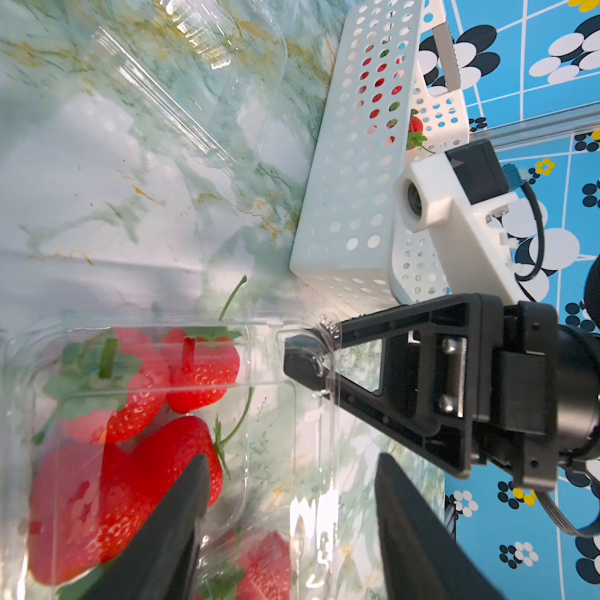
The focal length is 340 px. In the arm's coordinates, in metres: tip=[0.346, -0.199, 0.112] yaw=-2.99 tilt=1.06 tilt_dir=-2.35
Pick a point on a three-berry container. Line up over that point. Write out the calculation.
Three-berry container: at (128, 396)
Going straight down, the gripper lands at: (146, 425)
Error right in the image ≈ -0.009 m
Error up in the image ≈ 0.013 m
Image right, in the arm's axes = (cos(yaw), sin(yaw)) = (cos(-2.99), sin(-2.99)) = (-0.989, -0.151)
Image up, in the arm's axes = (-sin(yaw), cos(yaw)) = (0.151, -0.989)
Move = error right × image right + error up × image up = -0.009 × (-0.989, -0.151) + 0.013 × (0.151, -0.989) = (0.011, -0.011) m
New position = tip + move = (0.346, -0.199) + (0.011, -0.011) = (0.357, -0.210) m
Distance to move = √(0.011² + (-0.011)²) = 0.016 m
Lined up to begin with (within 0.02 m)? 0.016 < 0.02, so yes
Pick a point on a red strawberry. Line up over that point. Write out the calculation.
Red strawberry: at (91, 505)
Going straight down, the gripper lands at: (146, 425)
Error right in the image ≈ -0.022 m
Error up in the image ≈ -0.019 m
Image right, in the arm's axes = (cos(yaw), sin(yaw)) = (cos(-2.99), sin(-2.99)) = (-0.989, -0.151)
Image up, in the arm's axes = (-sin(yaw), cos(yaw)) = (0.151, -0.989)
Move = error right × image right + error up × image up = -0.022 × (-0.989, -0.151) + (-0.019) × (0.151, -0.989) = (0.019, 0.022) m
New position = tip + move = (0.346, -0.199) + (0.019, 0.022) = (0.365, -0.177) m
Distance to move = √(0.019² + 0.022²) = 0.029 m
Lined up to begin with (within 0.02 m)? 0.029 ≥ 0.02, so no
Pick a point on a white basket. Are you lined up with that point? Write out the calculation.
White basket: at (371, 265)
Going straight down, the gripper lands at: (146, 425)
Error right in the image ≈ 0.115 m
Error up in the image ≈ 0.067 m
Image right, in the arm's axes = (cos(yaw), sin(yaw)) = (cos(-2.99), sin(-2.99)) = (-0.989, -0.151)
Image up, in the arm's axes = (-sin(yaw), cos(yaw)) = (0.151, -0.989)
Move = error right × image right + error up × image up = 0.115 × (-0.989, -0.151) + 0.067 × (0.151, -0.989) = (-0.104, -0.084) m
New position = tip + move = (0.346, -0.199) + (-0.104, -0.084) = (0.242, -0.283) m
Distance to move = √((-0.104)² + (-0.084)²) = 0.134 m
Lined up (within 0.02 m)? 0.134 ≥ 0.02, so no
